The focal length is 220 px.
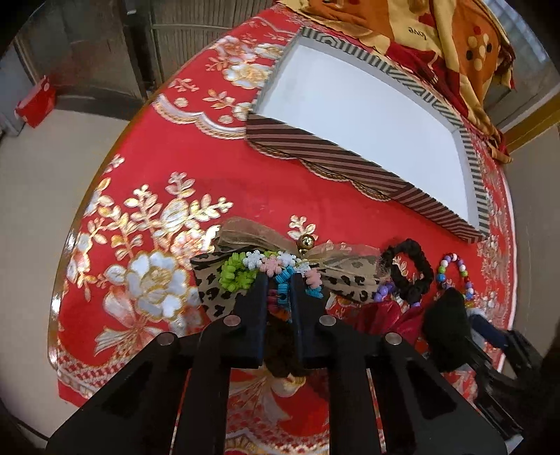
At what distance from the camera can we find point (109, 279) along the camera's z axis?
12.7 cm

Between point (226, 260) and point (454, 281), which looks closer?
point (226, 260)

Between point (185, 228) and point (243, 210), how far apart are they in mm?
46

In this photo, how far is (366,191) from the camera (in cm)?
19.3

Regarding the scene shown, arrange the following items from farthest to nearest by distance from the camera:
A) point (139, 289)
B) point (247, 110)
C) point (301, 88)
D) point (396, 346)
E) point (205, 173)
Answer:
point (301, 88)
point (247, 110)
point (205, 173)
point (139, 289)
point (396, 346)

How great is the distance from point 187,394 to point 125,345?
0.127 m

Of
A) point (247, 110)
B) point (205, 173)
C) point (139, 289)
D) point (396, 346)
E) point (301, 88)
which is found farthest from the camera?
point (301, 88)

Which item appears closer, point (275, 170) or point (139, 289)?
point (139, 289)

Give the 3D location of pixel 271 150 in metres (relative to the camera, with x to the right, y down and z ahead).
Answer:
(-0.005, -0.069, 0.181)

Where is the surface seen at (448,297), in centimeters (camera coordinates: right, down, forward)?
(16.4, 6.6, 15.1)

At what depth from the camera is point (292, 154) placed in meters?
0.179

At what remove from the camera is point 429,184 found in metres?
0.219

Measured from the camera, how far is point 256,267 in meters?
0.130

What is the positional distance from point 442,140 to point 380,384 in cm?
37.7

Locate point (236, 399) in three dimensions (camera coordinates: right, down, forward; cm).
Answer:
(-3.2, 13.2, 12.7)

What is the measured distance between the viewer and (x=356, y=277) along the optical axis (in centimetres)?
14.4

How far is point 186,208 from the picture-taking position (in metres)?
0.155

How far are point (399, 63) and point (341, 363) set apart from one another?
0.527m

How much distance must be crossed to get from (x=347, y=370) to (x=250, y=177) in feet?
0.496

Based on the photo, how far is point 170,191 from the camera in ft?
0.505

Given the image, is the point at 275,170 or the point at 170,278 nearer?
the point at 170,278

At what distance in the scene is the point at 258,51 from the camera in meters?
0.218

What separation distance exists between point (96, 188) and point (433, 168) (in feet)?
1.242
